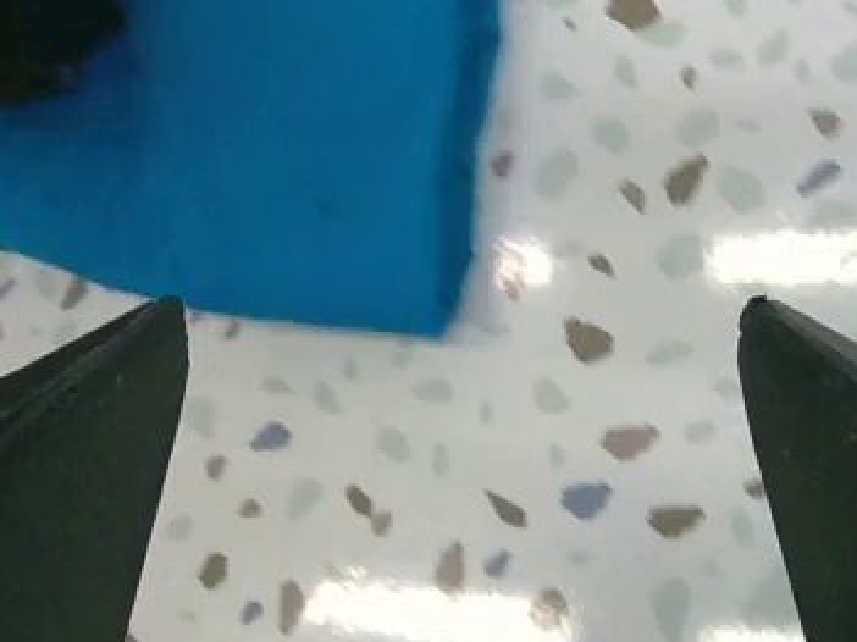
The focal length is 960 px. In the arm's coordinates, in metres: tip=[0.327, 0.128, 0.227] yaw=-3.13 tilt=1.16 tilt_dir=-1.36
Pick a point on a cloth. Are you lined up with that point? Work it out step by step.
Cloth: at (262, 157)
Going straight down, the gripper lands at: (704, 393)
Gap right in the picture: about -0.161 m
Gap up in the picture: about 0.093 m
Picture right, in the arm's axes = (cos(yaw), sin(yaw)) = (cos(-3.13), sin(-3.13)) = (-1.000, -0.012)
Picture up, in the arm's axes = (-sin(yaw), cos(yaw)) = (0.012, -1.000)
Move = gap right * picture right + gap up * picture up = -0.161 * (-1.000, -0.012) + 0.093 * (0.012, -1.000) = (0.162, -0.091) m
Goal = tip + move = (0.327, 0.128) + (0.162, -0.091) = (0.489, 0.037) m
Distance to move = sqrt(0.162^2 + (-0.091)^2) = 0.186 m
Lined up (within 0.02 m)? 0.186 >= 0.02, so no
